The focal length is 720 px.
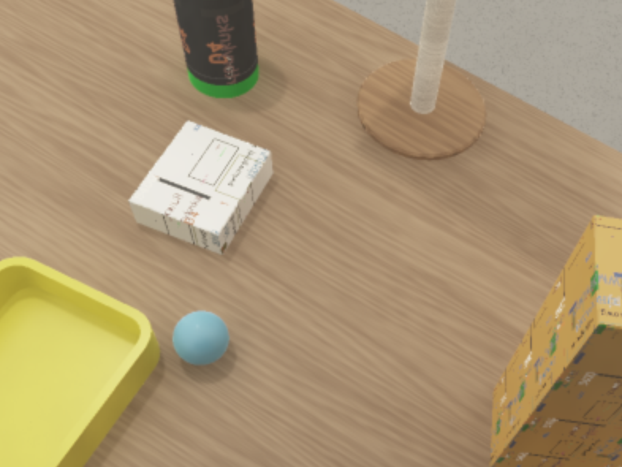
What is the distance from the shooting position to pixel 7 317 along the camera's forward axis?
533 millimetres

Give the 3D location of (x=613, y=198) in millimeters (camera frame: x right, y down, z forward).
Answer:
(258, -31, 594)

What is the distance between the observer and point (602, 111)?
1.671 metres

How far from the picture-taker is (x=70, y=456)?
0.455 meters

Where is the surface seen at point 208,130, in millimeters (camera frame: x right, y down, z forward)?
(-77, -79, 593)

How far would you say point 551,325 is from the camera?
363mm

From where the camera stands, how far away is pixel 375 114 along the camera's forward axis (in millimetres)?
632

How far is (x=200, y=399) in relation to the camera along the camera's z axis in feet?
1.641

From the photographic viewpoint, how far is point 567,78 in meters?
1.729

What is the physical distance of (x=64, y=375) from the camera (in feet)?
1.667
